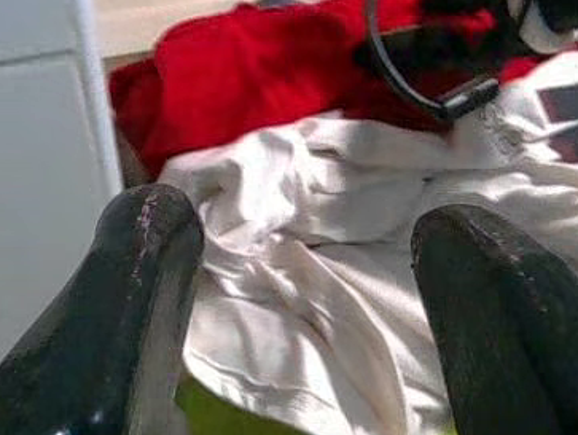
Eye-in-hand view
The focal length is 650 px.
- Checking: how far is pixel column 48, row 70 from my camera right now?
- ~29.0 centimeters
- Estimate how far from the lens pixel column 488, row 160 is.
- ~36.9 centimeters
- Verify: pixel column 40, row 23 has smaller depth from the camera than pixel column 500, row 317.
- no
- Which is farther away in this picture, pixel column 77, row 360 or pixel column 300, row 335?
- pixel column 300, row 335
- Camera-to-pixel column 177, row 278 range?
- ~8.8 centimeters
- Next, the distance between pixel column 77, row 360 and pixel column 40, row 23.
- ~25.2 centimeters
